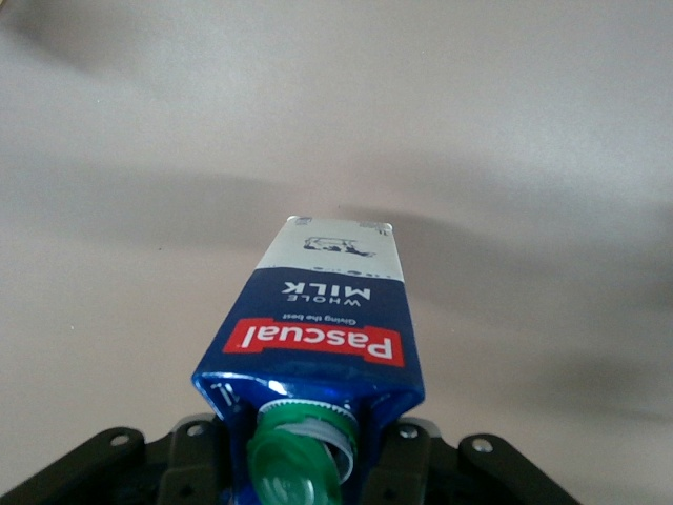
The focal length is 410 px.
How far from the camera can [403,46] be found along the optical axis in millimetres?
394

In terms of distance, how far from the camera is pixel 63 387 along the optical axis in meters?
0.515

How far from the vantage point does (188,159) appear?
0.426 meters

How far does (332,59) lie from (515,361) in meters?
0.410

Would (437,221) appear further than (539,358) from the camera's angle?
No

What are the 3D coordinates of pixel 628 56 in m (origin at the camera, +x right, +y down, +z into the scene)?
(0.284, -0.197, 0.398)

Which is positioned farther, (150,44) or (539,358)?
(539,358)

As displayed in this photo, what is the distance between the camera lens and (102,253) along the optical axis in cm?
45.8

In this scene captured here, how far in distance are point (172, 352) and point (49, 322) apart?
0.490 feet

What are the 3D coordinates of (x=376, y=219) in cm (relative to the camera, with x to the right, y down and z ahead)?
(4.1, -4.1, 44.8)

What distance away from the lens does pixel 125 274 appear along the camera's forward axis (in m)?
0.467

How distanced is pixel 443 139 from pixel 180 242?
0.306 metres

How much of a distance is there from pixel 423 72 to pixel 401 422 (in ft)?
1.211

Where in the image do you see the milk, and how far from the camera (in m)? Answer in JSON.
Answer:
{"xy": [326, 316], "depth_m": 0.139}

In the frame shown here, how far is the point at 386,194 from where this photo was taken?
0.439 meters

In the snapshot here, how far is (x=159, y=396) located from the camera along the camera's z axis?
1.706 ft

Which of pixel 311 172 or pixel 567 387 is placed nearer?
pixel 311 172

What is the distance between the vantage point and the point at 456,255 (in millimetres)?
462
